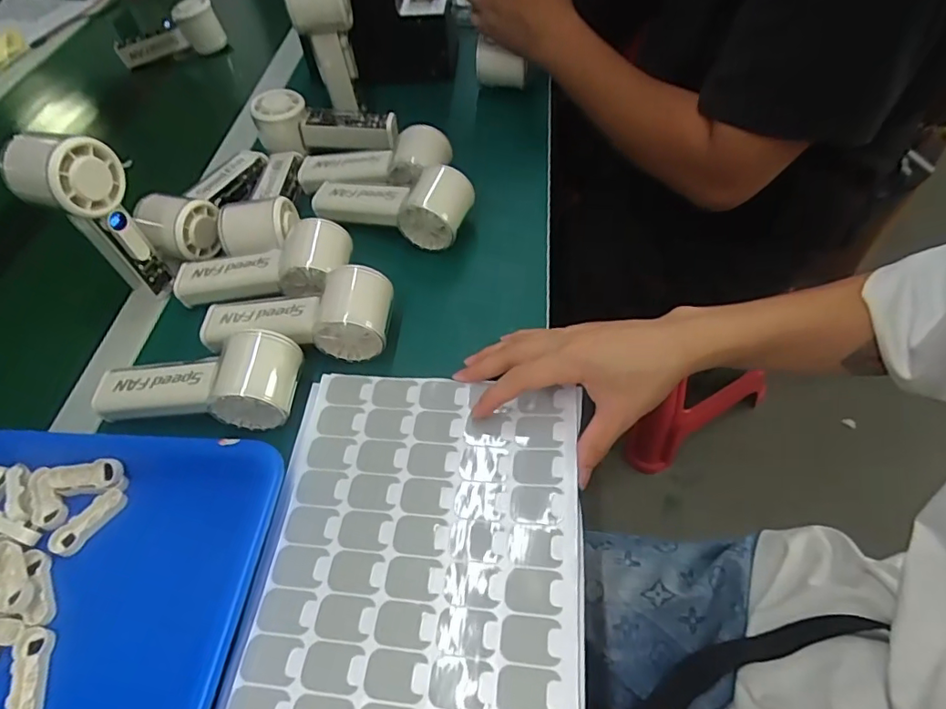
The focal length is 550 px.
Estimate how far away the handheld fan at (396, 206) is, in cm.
52.0
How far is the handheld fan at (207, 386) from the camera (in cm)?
40.8
